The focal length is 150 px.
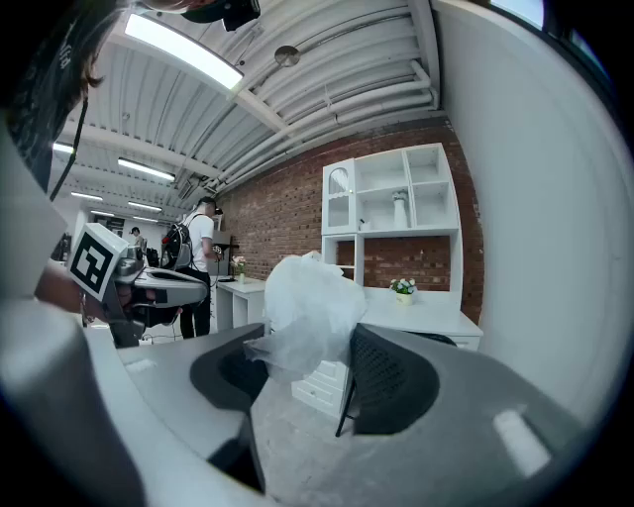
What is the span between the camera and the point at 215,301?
1721 millimetres

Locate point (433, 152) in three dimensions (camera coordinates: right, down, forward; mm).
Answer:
(878, -739, 827)

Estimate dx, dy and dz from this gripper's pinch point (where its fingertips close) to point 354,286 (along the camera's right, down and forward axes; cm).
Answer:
(3.2, -2.9, -1.0)

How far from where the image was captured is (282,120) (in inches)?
61.90

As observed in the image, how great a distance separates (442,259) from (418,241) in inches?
9.74

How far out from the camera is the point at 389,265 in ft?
3.975

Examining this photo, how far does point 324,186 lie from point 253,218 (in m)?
1.516

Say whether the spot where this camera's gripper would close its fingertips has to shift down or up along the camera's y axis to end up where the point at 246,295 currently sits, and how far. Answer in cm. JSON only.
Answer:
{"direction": "down", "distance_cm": 35.9}

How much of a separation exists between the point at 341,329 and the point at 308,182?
6.212 ft

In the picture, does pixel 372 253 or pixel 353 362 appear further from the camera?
pixel 372 253

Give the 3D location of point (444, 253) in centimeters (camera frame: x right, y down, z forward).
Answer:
(102.5, 2.6, 98.3)

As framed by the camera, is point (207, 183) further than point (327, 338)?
Yes

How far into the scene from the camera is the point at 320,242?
1.599 metres

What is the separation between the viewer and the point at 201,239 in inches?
44.98

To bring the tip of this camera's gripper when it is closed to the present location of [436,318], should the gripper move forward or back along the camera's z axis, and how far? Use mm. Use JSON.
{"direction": "forward", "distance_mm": 520}

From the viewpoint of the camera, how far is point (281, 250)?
189.4cm

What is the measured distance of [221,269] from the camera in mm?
2418

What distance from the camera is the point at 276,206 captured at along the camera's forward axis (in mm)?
2012

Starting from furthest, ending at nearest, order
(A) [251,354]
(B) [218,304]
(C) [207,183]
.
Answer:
(C) [207,183] → (B) [218,304] → (A) [251,354]

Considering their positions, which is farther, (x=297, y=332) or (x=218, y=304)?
(x=218, y=304)

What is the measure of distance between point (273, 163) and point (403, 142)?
72.34 inches

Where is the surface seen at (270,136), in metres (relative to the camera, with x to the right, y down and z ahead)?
(-0.681, -1.739, 1.897)

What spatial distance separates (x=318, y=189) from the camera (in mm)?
1664

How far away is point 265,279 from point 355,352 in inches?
82.24

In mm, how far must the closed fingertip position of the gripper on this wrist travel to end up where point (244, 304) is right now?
1564

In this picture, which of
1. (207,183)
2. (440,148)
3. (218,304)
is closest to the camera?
(440,148)

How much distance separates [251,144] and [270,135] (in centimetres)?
41.1
